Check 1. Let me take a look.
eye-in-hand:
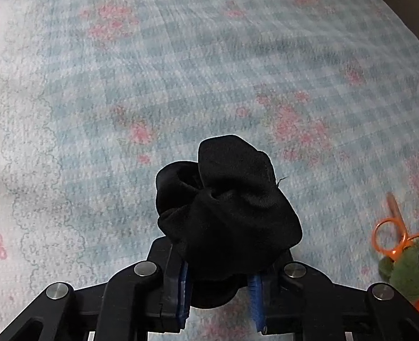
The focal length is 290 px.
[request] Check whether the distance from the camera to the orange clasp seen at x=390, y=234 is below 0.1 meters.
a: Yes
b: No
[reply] b
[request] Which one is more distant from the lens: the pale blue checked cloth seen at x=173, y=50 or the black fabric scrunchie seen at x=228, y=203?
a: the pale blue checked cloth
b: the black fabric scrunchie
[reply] a
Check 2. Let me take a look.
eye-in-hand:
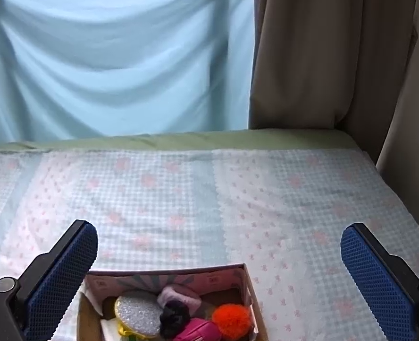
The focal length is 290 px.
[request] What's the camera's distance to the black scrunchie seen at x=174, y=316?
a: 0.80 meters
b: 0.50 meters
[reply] b
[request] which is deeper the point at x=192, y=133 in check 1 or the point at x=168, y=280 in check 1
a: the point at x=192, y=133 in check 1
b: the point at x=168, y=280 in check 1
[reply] a
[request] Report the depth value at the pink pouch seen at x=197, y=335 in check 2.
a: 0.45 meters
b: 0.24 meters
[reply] a
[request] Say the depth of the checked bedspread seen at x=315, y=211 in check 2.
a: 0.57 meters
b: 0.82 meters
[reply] b
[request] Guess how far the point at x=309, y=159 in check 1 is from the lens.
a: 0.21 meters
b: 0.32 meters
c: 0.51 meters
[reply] a
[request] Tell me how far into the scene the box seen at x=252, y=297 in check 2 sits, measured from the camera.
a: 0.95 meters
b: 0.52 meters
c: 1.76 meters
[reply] b
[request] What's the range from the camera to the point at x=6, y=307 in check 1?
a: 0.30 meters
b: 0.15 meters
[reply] b
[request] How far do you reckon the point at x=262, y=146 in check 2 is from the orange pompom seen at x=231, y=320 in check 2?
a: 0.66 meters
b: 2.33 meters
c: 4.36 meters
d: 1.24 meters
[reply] a
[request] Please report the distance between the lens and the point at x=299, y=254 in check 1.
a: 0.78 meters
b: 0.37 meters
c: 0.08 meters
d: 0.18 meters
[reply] d
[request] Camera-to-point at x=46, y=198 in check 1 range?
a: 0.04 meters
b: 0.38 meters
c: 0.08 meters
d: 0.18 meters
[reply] d
